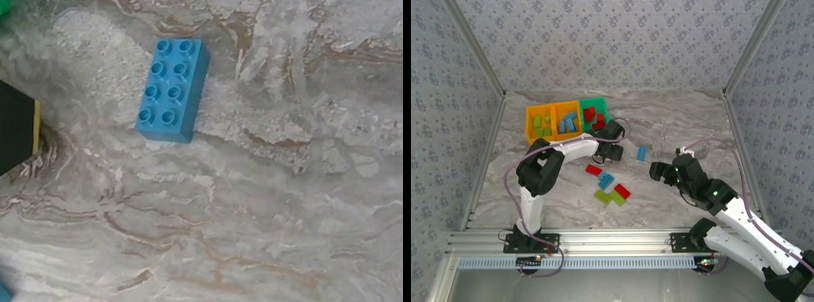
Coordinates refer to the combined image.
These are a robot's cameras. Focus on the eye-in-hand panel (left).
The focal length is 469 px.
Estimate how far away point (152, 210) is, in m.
0.294
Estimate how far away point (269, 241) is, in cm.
26.1
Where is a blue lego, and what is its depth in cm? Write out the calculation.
Pixel: (173, 89)
Edges: (161, 140), (185, 38)
Span in pixels = √((185 − 161)² + (140 − 38)²) = 105 px
Physical span ≈ 6.6 cm
Distance = focal length × physical span / span in pixels = 469 × 6.6 / 105 = 29.5 cm
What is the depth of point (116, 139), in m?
0.319
